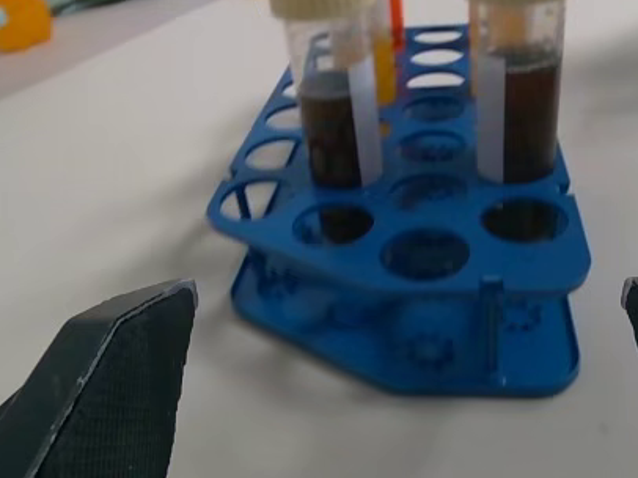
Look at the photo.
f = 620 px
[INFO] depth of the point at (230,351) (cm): 22.5
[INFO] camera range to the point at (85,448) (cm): 6.6
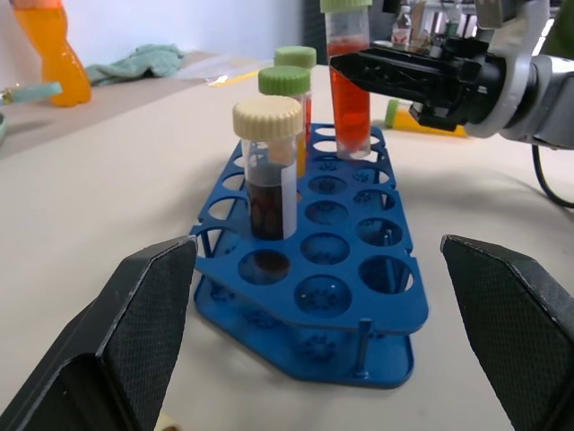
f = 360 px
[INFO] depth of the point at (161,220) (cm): 29.2
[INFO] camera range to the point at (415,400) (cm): 16.7
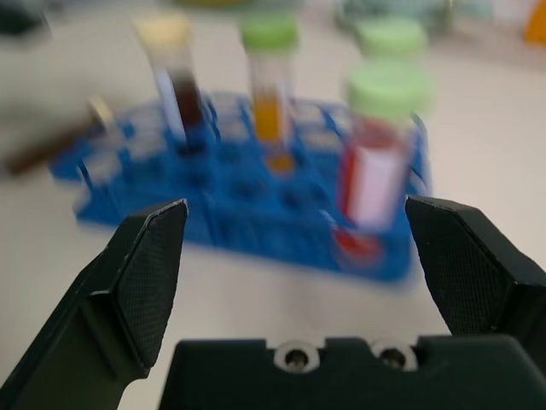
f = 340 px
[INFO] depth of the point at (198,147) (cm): 24.2
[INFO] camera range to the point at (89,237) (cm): 23.9
